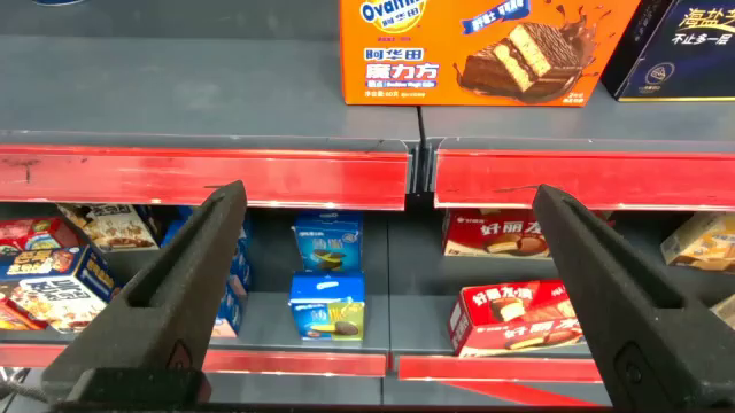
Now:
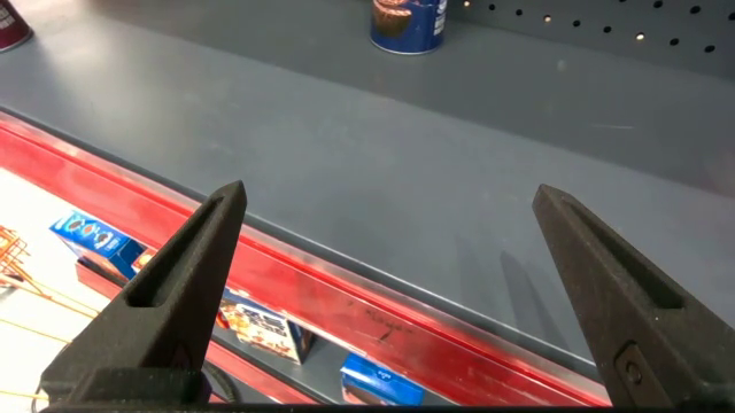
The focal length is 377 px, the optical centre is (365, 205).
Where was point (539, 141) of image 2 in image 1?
[170, 35]
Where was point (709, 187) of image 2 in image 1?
[278, 33]
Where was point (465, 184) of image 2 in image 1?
[108, 70]
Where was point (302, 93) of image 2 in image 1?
out of view
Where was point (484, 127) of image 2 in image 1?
[130, 37]
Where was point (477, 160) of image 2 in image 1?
[120, 55]
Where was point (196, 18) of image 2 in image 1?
out of view
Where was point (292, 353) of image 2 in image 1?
hidden
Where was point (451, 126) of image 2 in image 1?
[104, 42]
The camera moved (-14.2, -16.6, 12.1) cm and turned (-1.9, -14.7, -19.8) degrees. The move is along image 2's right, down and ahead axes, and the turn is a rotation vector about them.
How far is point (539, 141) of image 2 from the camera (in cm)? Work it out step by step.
Same point in image 1: (170, 35)
Lens distortion: small
Without the rotation = (170, 35) rotated by (1.9, 14.7, 19.8) degrees = (341, -4)
Parallax in x = 341 - 539 = -198 px
Pixels from centre = 341 - 365 = -24 px
Depth = (focal length * move right - pixels from centre * move ahead) / parallax = (377 * (-14.2) - (-24) * 12.1) / (-198) = (-5353.4 - (-290.4)) / (-198) = -5063 / (-198) = 25.6 cm
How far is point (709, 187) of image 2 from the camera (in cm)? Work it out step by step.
Same point in image 1: (278, 33)
Lens distortion: small
Without the rotation = (278, 33) rotated by (1.9, 14.7, 19.8) degrees = (440, 16)
Parallax in x = 440 - 709 = -269 px
Pixels from centre = 440 - 365 = 75 px
Depth = (focal length * move right - pixels from centre * move ahead) / parallax = (377 * (-14.2) - 75 * 12.1) / (-269) = (-5353.4 - 907.5) / (-269) = -6260.9 / (-269) = 23.3 cm
